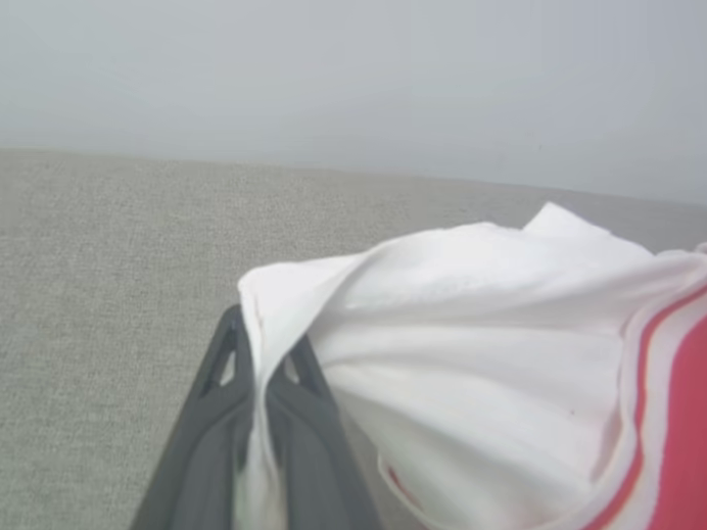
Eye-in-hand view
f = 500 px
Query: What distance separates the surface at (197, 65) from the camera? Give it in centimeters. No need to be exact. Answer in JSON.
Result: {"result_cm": 48}
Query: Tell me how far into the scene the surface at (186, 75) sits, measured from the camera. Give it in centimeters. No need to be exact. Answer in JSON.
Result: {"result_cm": 48}
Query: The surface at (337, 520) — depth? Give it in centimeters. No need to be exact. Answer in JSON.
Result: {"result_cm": 6}
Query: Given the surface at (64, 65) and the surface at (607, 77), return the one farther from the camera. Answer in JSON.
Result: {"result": "surface at (607, 77)"}
